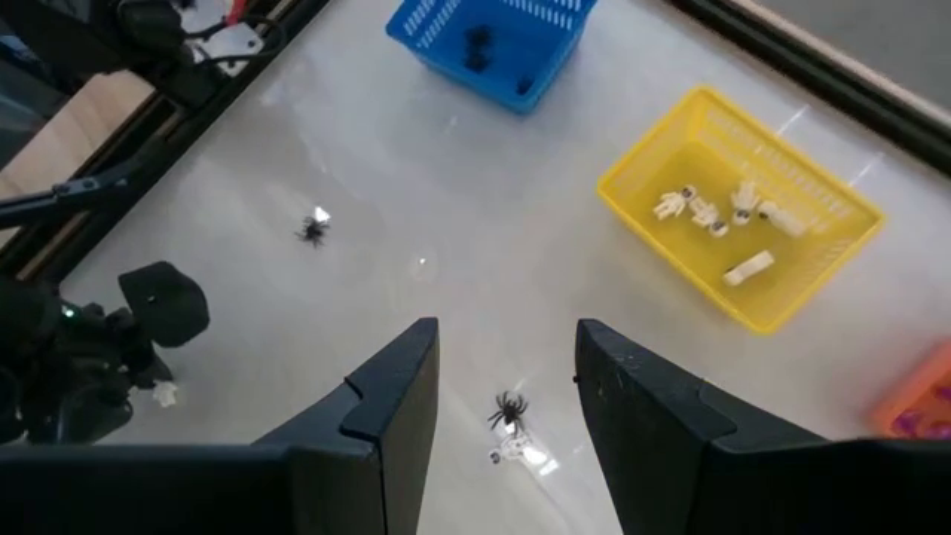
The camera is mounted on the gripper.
Sideways, where's the yellow basket at (708,149) compared to the fingertips? 17.8cm right
Determine whether the gripper is lined up with the blue basket at (497,43) to a tolerance of 4cm. True or false? False
In the wrist cam view, is the yellow basket at (708,149) up or down from where the gripper points, and by how much? 0.8cm up
Quick check: fingertips to the spider at (513,406), along the approach axis, how far? 22.5cm
60cm forward along the gripper axis — would that still leave it short of the blue basket at (497,43)? True or false? False
How far off is the yellow basket at (708,149) from whoever took this picture? 38.5cm
